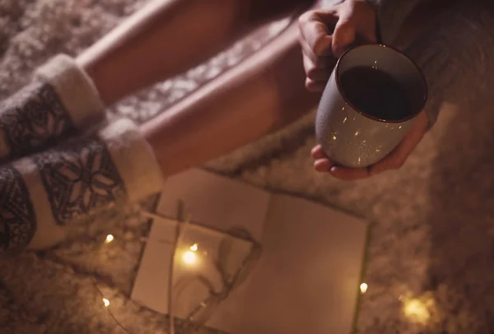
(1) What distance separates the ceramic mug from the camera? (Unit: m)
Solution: It's roughly 0.658 m from the lens.
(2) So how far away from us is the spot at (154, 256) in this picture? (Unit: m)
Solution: The camera is 0.865 m from the spot at (154, 256).
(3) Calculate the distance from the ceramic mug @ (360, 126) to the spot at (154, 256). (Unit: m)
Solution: Approximately 0.323 m.
